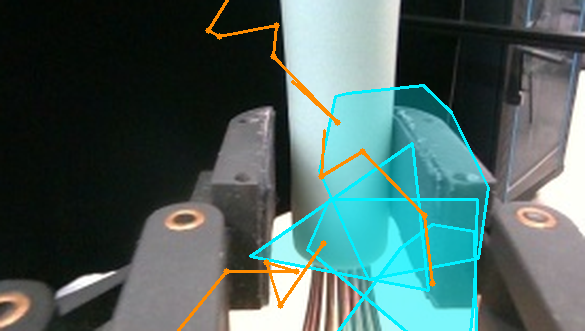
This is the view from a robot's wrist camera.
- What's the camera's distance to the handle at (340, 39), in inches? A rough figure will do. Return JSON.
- {"answer_in": 3}
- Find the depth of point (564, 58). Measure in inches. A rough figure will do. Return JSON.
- {"answer_in": 66}
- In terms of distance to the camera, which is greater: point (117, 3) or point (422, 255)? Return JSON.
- {"answer": "point (117, 3)"}
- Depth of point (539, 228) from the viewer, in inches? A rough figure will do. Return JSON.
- {"answer_in": 3}
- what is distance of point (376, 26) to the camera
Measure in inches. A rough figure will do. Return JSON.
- {"answer_in": 3}
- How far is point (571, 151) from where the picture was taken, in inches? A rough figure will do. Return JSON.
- {"answer_in": 89}
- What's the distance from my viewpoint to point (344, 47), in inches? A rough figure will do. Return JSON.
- {"answer_in": 3}
